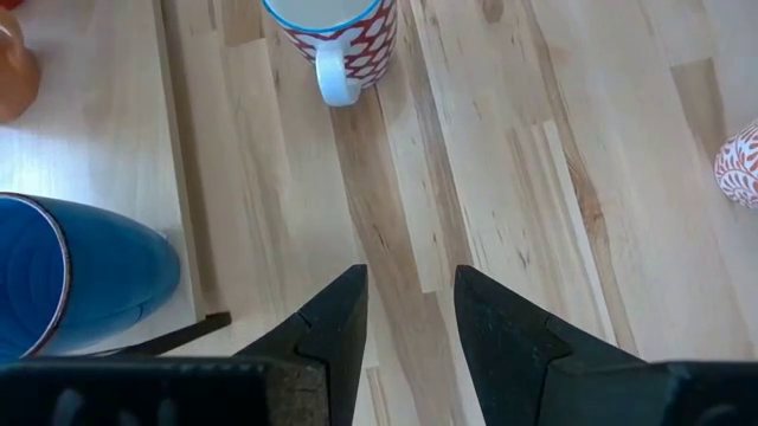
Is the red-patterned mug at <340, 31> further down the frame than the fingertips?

No.

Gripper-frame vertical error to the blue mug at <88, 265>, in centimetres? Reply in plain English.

It's 3.2 centimetres down in the gripper's frame.

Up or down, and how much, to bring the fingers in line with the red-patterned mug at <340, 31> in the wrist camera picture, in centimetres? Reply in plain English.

Move 8.1 centimetres up.

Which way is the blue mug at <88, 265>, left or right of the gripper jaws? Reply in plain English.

Hmm, left.

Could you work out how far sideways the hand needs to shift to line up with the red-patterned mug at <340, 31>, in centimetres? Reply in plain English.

3.4 centimetres left, roughly.

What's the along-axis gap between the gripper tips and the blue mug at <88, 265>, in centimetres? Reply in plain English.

That'd be 7.1 centimetres.

